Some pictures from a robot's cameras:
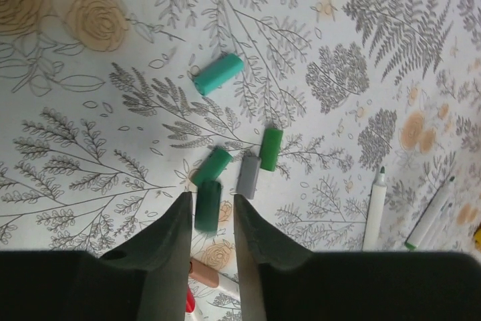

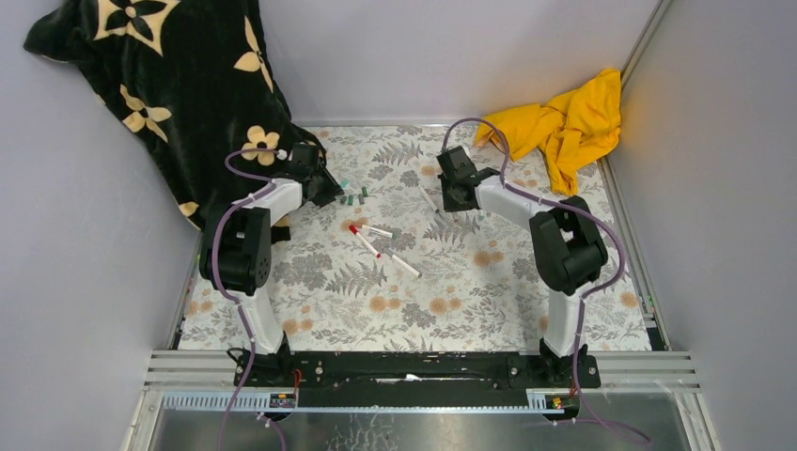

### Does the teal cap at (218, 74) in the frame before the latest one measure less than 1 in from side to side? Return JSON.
{"estimate": true}

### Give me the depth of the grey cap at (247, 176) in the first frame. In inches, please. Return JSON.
{"estimate_in": 8.2}

